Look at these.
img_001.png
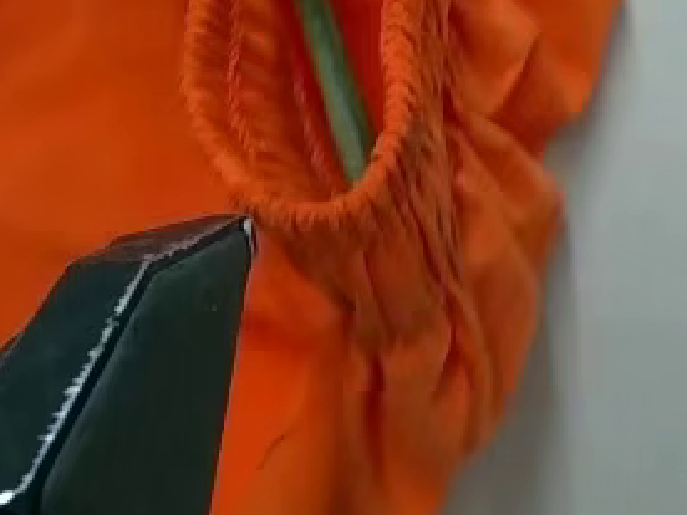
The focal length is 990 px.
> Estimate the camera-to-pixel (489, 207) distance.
15.9 cm
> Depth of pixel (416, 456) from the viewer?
15.0 cm
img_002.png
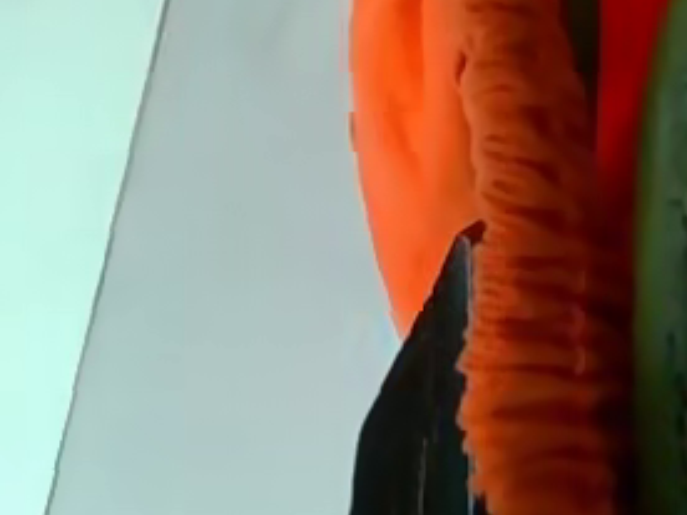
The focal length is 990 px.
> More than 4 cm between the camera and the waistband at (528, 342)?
yes
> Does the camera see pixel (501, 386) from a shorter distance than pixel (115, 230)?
yes
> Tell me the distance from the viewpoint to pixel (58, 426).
53.5 cm
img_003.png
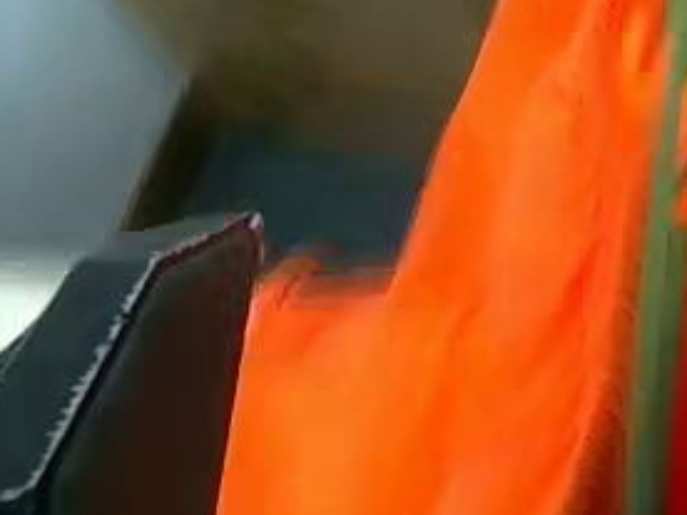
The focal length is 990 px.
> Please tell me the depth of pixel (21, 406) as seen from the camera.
7.1 cm
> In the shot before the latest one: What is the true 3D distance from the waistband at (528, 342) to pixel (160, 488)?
43.1 cm
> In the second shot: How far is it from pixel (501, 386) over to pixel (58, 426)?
50.0 cm
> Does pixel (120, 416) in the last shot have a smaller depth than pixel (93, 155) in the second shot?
yes
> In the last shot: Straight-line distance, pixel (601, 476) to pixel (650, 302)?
1.8 cm
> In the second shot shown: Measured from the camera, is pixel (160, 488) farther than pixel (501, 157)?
yes
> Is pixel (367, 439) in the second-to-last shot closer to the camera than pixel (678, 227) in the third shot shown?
yes
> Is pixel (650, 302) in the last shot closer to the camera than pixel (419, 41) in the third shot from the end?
yes
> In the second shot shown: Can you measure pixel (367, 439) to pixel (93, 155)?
49.4 cm
